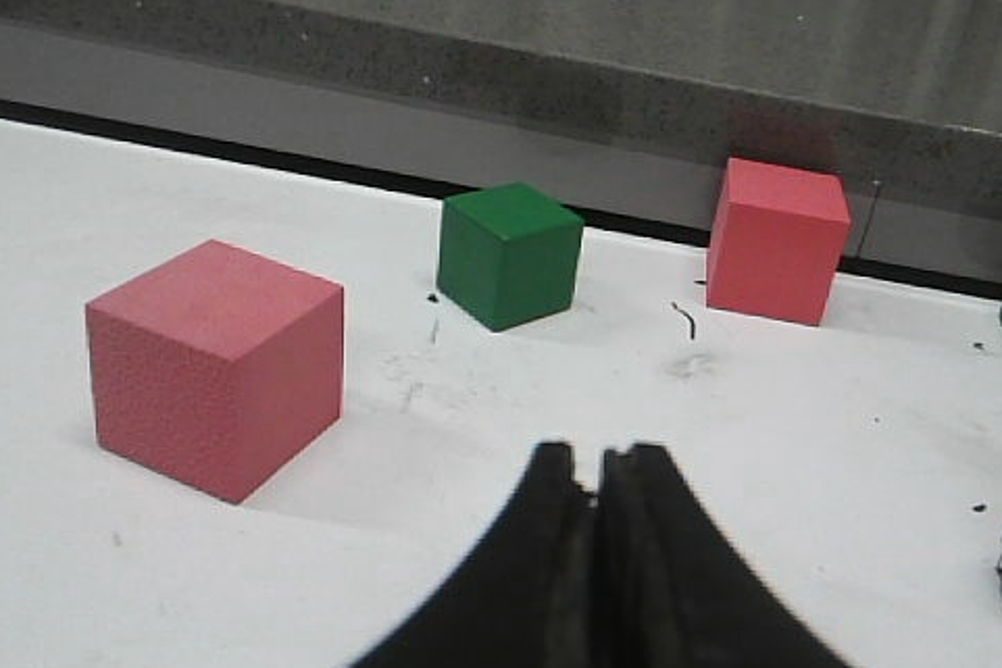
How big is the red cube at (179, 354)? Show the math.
Actual size: about 9.2 cm
Edge pixels: (85, 321), (338, 412)
Size in the image = sqrt((338 - 85)^2 + (412 - 321)^2) = 269 px
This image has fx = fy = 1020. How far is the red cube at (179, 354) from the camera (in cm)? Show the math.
Distance = focal length * actual size / size in the image = 1020 * 9.2 / 269 = 34.9 cm
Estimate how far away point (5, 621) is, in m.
0.290
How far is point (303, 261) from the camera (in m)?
0.494
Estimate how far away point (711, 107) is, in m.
0.540
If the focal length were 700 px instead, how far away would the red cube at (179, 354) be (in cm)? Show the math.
Distance = focal length * actual size / size in the image = 700 * 9.2 / 269 = 23.9 cm
